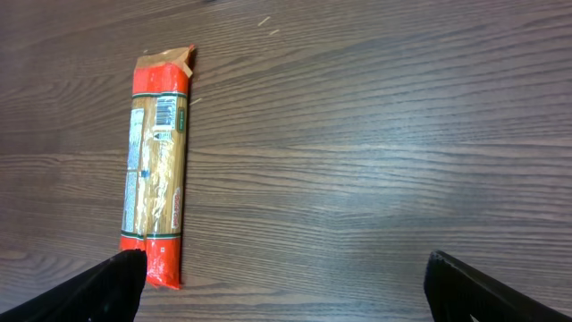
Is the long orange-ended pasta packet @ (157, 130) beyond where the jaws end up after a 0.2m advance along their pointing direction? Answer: yes
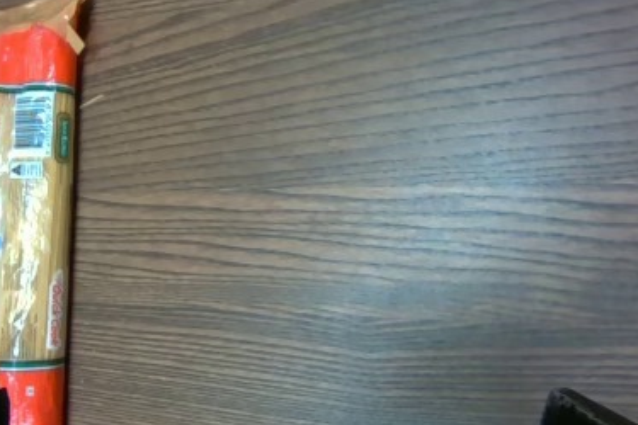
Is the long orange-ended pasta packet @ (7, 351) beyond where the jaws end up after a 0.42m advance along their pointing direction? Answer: no
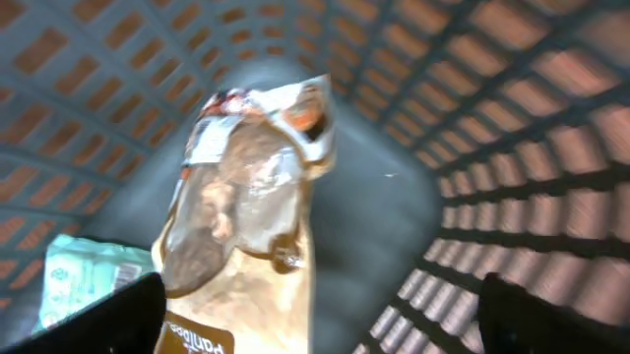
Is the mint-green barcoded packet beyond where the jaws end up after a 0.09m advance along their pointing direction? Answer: yes
